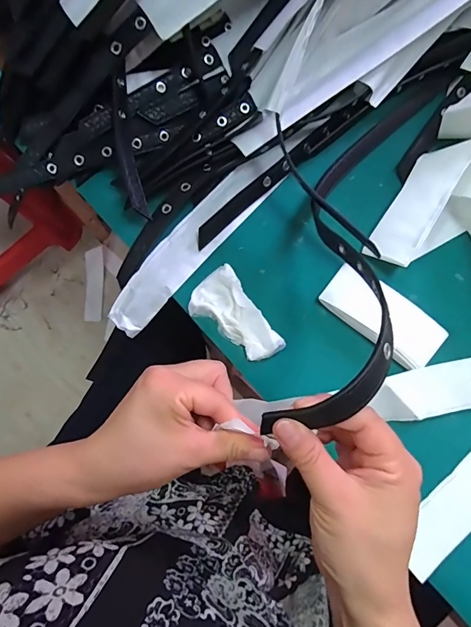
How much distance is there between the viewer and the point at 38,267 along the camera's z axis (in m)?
1.190

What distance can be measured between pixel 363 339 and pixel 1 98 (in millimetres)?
440

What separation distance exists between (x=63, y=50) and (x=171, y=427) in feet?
1.106

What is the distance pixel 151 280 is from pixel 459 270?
1.024 feet

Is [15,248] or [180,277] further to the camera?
[15,248]

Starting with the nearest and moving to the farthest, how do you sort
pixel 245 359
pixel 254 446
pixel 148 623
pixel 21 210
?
1. pixel 148 623
2. pixel 254 446
3. pixel 245 359
4. pixel 21 210

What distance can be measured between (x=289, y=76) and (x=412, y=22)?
6.74 inches

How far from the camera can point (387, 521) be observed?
0.696 ft

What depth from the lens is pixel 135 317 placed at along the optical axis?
403mm

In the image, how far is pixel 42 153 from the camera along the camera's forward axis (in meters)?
0.418

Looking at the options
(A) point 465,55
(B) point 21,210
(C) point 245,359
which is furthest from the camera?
(B) point 21,210

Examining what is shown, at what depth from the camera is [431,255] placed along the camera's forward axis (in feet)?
1.372

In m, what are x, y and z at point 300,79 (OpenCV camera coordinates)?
(0.066, -0.237, 0.411)

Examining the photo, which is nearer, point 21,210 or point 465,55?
point 465,55

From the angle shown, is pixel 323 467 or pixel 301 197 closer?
pixel 323 467

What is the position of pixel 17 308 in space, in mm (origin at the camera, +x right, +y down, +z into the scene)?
(-620, -13, 1155)

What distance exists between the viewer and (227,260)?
404 mm

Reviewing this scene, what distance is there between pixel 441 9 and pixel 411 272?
0.273 metres

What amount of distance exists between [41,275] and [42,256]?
5.7 cm

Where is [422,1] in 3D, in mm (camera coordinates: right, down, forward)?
(196, -328, 426)

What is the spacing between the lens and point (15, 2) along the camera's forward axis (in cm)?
34.0

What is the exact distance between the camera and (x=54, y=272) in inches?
46.76

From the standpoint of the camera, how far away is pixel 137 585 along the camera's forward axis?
0.218m
